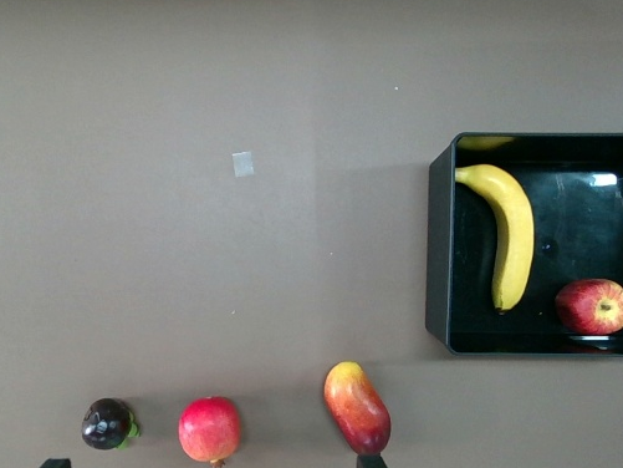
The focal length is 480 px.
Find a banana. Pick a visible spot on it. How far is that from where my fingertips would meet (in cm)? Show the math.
Where the fingertips would meet: pixel (217, 467), depth ≈ 16.4 cm
Banana: pixel (494, 183), depth ≈ 57.7 cm
Forward = object depth - fingertip depth = 57.7 - 16.4 = 41.3 cm
Right of the fingertips ≈ 30.8 cm
Down from the fingertips ≈ -18.5 cm
Distance = √(forward² + right² + down²) = √(41.3² + 30.8² + (-18.5)²) = 54.7 cm
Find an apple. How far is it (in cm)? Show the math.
Position in the image: (593, 305)
Opposite edges: (593, 279), (593, 335)
Size in pixels = 335 - 279 = 56 px
Actual size ≈ 6.6 cm
Depth = focal length · actual size / size in pixels = 480 · 6.6 / 56 = 56.6 cm
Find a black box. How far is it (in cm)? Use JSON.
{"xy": [580, 179], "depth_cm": 60.7}
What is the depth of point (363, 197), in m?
0.614
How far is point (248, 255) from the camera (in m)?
0.622
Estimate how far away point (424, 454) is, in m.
0.633
